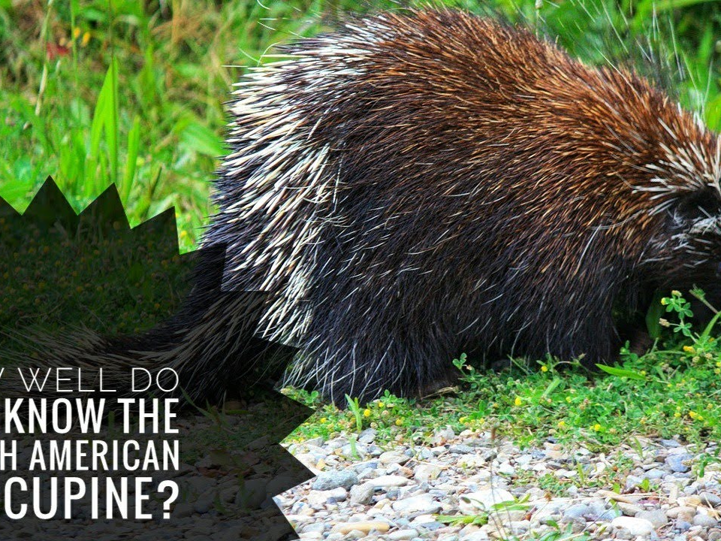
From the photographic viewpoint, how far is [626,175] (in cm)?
378

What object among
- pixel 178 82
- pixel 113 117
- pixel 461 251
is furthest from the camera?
pixel 178 82

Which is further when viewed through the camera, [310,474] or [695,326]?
[695,326]

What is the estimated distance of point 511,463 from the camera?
10.8 ft

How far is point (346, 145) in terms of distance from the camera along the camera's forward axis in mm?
3687

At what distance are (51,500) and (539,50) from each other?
241 centimetres

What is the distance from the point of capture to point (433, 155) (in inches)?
145

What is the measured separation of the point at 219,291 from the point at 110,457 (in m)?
0.76

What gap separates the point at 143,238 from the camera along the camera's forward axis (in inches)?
195

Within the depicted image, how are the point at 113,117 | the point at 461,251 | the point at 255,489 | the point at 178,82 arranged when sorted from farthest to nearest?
the point at 178,82 > the point at 113,117 > the point at 461,251 > the point at 255,489

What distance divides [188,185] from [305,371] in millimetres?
2480

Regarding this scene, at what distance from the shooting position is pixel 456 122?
12.2ft

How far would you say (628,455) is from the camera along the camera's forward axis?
329 cm

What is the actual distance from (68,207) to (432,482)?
282 centimetres

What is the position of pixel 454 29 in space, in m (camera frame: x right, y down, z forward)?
(0.36, -0.92, 3.94)

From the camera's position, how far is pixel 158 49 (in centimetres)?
708

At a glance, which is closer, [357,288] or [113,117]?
[357,288]

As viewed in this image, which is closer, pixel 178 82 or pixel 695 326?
pixel 695 326

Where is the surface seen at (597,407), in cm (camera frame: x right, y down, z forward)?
(81, 47, 352)

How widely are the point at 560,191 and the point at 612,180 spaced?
21 centimetres

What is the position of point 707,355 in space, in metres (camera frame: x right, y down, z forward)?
(1.22, 0.30, 3.60)

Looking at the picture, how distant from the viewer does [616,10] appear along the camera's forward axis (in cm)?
673

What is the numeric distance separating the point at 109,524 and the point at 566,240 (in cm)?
184
